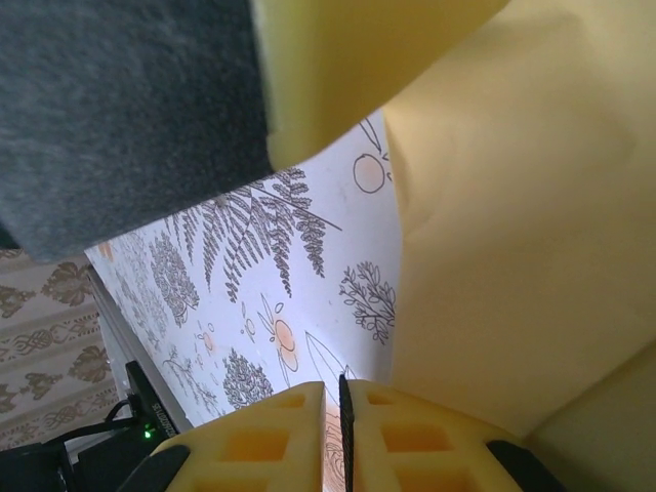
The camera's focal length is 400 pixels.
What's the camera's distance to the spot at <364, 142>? 7.8 centimetres
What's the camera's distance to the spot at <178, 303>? 21.5 centimetres
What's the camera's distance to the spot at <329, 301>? 10.2 centimetres
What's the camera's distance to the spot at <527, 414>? 6.4 centimetres
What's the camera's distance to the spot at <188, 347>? 22.6 centimetres
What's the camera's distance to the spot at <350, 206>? 8.6 centimetres
